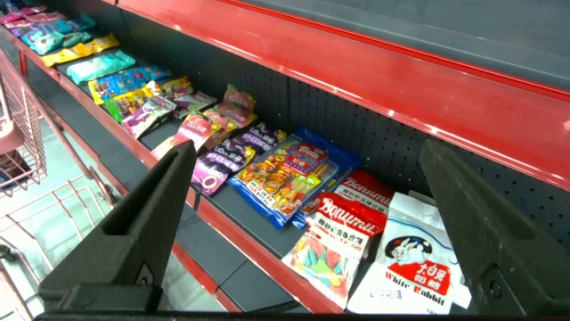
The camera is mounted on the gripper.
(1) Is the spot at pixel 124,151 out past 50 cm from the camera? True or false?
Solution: true
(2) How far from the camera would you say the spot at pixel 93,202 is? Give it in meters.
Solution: Around 1.254 m.
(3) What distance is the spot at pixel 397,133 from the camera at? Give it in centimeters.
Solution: The camera is 56.7 cm from the spot at pixel 397,133.
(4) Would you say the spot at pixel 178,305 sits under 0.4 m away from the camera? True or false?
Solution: false
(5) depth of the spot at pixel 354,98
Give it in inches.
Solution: 7.4 in or so.
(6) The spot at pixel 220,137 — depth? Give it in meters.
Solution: Approximately 0.736 m.
